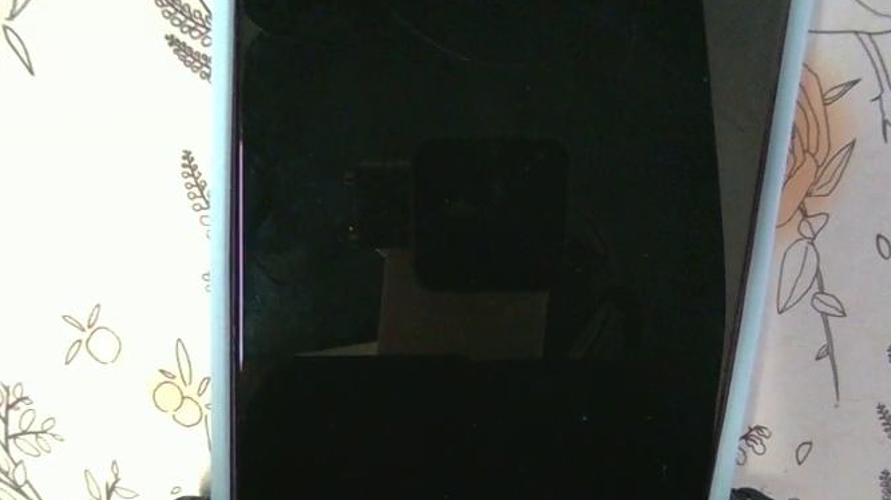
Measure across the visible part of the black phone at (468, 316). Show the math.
True size: about 7.5 cm
Endpoints: (233, 316), (724, 316)
Size in the image = 724 - 233 = 491 px
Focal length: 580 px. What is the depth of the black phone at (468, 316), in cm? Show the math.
Depth = focal length * true size / size in the image = 580 * 7.5 / 491 = 8.9 cm
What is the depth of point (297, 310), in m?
0.086
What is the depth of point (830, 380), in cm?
9.5
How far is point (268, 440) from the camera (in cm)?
8.9
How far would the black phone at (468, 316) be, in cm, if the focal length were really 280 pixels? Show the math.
Depth = focal length * true size / size in the image = 280 * 7.5 / 491 = 4.3 cm
